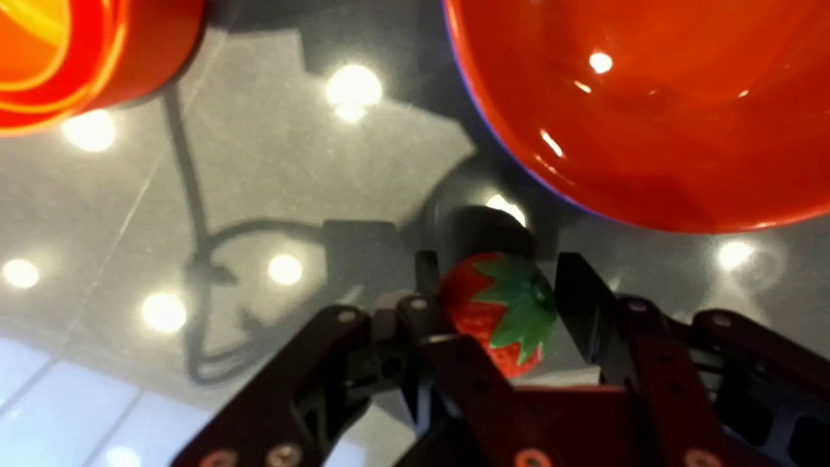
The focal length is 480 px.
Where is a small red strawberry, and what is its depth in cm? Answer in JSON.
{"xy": [499, 311], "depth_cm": 14.9}
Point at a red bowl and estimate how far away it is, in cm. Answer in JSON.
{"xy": [661, 117], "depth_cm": 15.6}
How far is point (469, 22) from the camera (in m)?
0.12
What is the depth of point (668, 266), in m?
0.19
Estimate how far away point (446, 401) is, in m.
0.09
